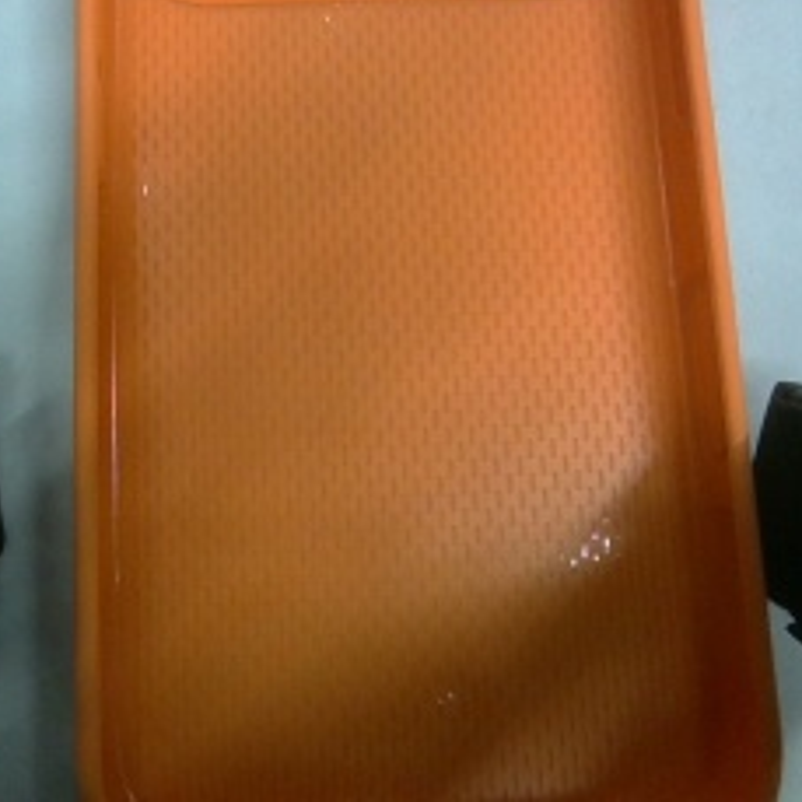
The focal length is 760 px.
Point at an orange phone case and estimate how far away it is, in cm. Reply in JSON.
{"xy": [418, 565], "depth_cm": 8.9}
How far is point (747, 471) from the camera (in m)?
0.081
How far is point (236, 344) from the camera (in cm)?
8.8
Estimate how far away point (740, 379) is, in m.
0.091
